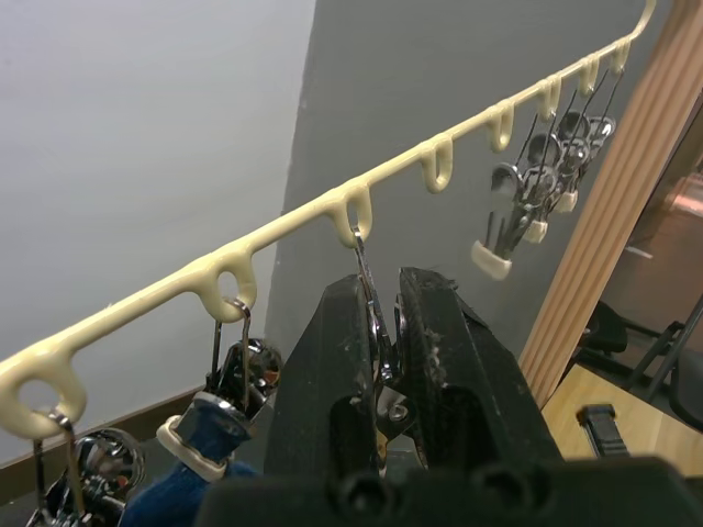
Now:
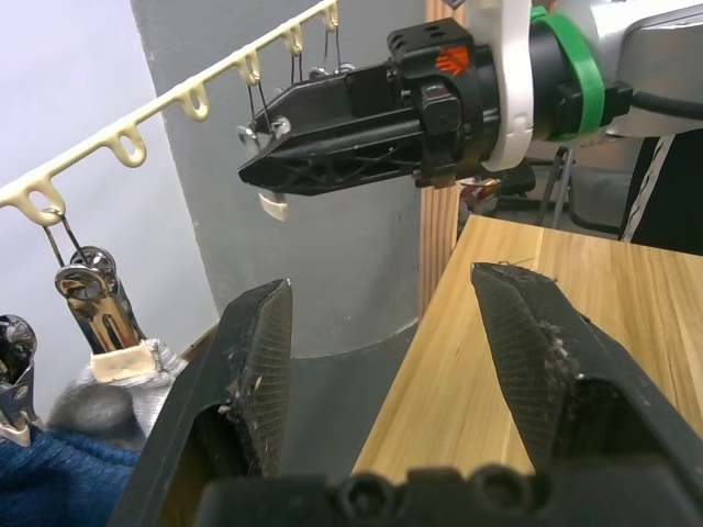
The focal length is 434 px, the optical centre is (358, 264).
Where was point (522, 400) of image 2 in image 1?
on the gripper
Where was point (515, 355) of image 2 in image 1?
on the gripper
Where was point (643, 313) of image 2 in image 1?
out of view
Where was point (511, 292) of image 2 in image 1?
on the gripper
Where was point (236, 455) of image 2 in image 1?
on the gripper
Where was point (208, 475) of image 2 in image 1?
on the gripper
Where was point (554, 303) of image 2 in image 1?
on the gripper
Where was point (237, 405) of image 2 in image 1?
on the gripper
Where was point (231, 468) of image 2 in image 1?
on the gripper
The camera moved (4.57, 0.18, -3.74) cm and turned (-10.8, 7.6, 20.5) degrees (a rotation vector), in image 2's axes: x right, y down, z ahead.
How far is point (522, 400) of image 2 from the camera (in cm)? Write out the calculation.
Match in image 1: it moves with the camera, so can't triangulate
Depth ~ 7.9 cm
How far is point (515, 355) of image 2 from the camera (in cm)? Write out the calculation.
Match in image 1: it moves with the camera, so can't triangulate
Depth ~ 8.2 cm
